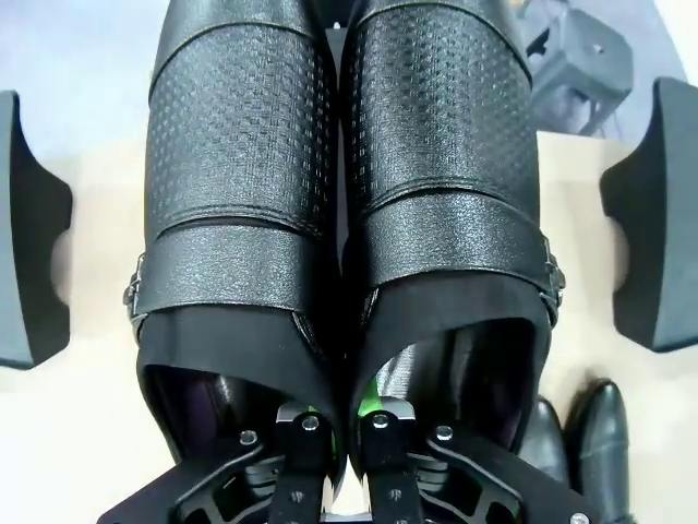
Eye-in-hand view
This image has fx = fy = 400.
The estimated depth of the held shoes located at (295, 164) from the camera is 4.3 in.
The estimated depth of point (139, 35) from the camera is 45.3 in.
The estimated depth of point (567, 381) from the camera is 13.1 in.
